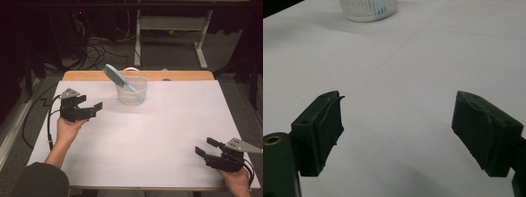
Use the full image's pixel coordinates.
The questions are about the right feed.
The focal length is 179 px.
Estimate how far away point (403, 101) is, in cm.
18.6
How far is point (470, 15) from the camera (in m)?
0.305
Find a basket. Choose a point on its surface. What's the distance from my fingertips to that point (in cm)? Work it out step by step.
Where the fingertips would meet: pixel (396, 108), depth ≈ 11.2 cm
Basket: pixel (368, 9), depth ≈ 34.3 cm
Forward = object depth - fingertip depth = 34.3 - 11.2 = 23.1 cm
Right of the fingertips ≈ -3.6 cm
Down from the fingertips ≈ -17.8 cm
Distance = sqrt(forward^2 + right^2 + down^2) = sqrt(23.1^2 + (-3.6)^2 + (-17.8)^2) = 29.4 cm
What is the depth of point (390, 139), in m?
0.155
